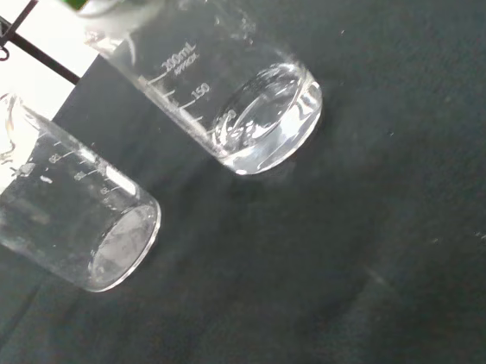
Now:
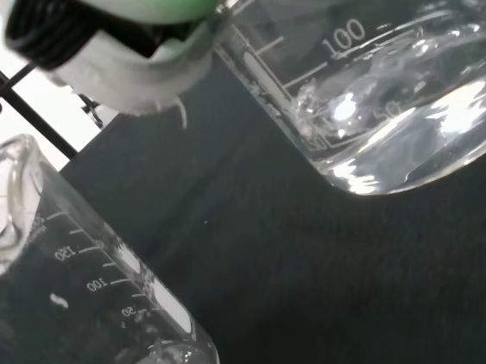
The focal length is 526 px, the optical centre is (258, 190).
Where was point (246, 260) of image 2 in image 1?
[185, 151]
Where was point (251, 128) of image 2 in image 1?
hidden
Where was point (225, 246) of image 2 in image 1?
[174, 143]
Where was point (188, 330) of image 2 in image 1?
[140, 195]
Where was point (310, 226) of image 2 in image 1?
hidden
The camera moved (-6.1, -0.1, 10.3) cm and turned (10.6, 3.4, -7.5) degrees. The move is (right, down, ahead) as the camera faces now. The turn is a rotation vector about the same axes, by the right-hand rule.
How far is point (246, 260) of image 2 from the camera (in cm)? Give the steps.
Match in image 1: (185, 151)
Lens distortion: small
Without the rotation = (185, 151) rotated by (-10.6, -3.4, 7.5) degrees = (152, 237)
Parallax in x = 152 - 246 = -94 px
Pixels from centre = 152 - 258 = -106 px
Depth = (focal length × move right - pixels from centre × move ahead) / parallax = (526 × (-6.1) - (-106) × 10.3) / (-94) = (-3208.6 - (-1091.8)) / (-94) = -2116.8 / (-94) = 22.5 cm
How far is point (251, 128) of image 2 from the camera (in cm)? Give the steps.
Match in image 1: hidden, so can't triangulate
Depth by eye ≈ 32.9 cm
